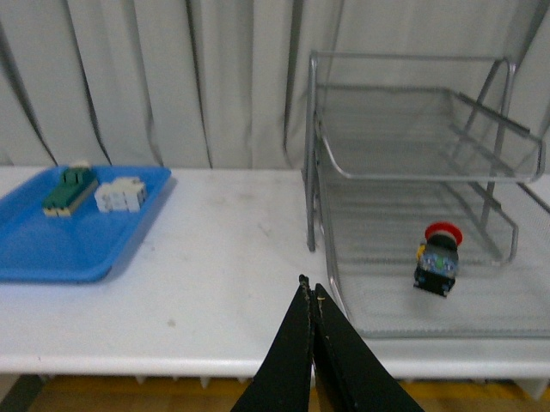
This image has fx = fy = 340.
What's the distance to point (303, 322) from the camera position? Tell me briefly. 80 millimeters or so.
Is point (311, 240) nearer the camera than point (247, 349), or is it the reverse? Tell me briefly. Closer: point (247, 349)
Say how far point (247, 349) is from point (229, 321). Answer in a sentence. The distance is about 45 millimeters.
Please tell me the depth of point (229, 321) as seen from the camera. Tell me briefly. About 404 millimeters from the camera.
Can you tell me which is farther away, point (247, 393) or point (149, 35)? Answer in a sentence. My answer is point (149, 35).
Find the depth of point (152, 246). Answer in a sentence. I'd estimate 521 millimeters.
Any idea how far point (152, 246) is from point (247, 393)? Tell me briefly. Close to 494 millimeters.
